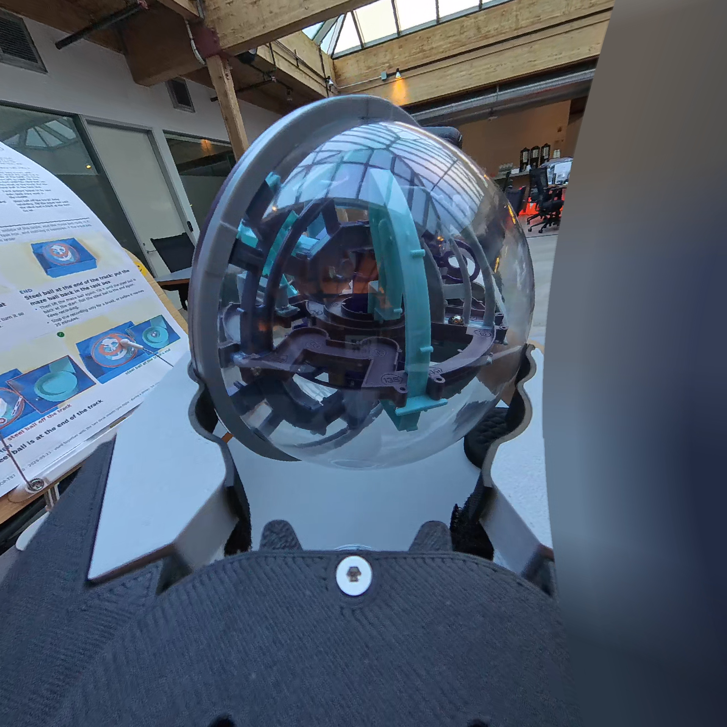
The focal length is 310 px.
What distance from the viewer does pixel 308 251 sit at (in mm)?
101

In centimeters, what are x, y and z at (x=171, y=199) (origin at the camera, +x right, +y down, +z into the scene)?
(-293.1, -250.4, 465.3)

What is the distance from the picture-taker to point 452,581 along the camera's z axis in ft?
0.161

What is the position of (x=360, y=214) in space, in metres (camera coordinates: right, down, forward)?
(-0.001, -0.048, 0.098)

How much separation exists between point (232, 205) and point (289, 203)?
0.057ft

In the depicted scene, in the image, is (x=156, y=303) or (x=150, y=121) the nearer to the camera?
(x=156, y=303)

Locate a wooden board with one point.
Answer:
[174, 304]

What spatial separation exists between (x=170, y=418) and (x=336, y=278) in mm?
66

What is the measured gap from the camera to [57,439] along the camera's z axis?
326mm

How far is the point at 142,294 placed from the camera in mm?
447

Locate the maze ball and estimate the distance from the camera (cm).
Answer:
[362, 283], 10.2 cm

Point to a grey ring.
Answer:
[214, 283]

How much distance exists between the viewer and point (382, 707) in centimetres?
3.8

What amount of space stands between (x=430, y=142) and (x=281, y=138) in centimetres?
5.2

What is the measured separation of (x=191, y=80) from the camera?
4.930m

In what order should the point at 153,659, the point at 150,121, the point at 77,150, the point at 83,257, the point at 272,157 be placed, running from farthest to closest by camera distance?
1. the point at 150,121
2. the point at 77,150
3. the point at 83,257
4. the point at 272,157
5. the point at 153,659

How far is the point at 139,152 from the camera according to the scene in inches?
164.95

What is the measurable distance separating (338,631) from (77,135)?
5492mm

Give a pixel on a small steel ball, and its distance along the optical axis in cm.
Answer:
(456,320), 10.8 cm

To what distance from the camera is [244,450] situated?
50.8 centimetres

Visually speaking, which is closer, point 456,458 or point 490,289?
point 490,289
